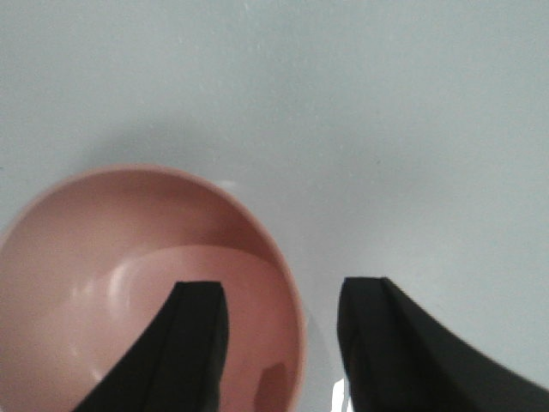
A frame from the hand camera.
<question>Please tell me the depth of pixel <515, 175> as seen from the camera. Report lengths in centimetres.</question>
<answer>20.8</answer>
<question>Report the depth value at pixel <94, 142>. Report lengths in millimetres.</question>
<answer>228</answer>
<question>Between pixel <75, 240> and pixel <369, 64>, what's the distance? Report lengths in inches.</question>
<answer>6.5</answer>
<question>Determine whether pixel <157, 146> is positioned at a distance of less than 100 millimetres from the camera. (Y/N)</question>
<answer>N</answer>
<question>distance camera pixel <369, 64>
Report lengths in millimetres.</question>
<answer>215</answer>
